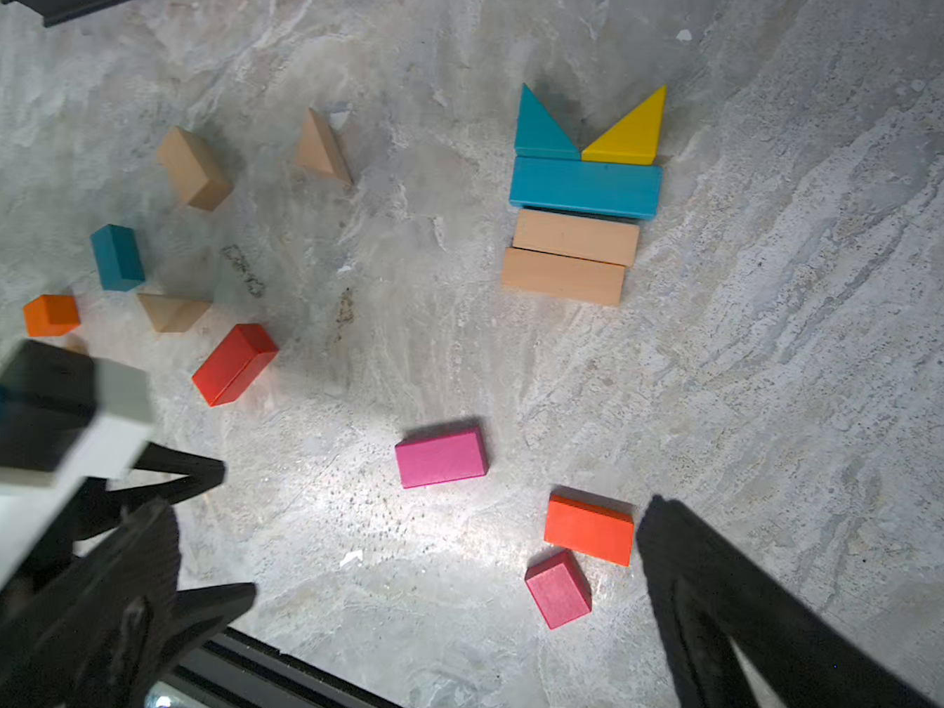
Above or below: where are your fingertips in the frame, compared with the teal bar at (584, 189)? Below.
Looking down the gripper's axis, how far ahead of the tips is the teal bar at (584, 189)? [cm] 24.1 cm.
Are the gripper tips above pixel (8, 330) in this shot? No.
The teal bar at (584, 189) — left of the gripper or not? No.
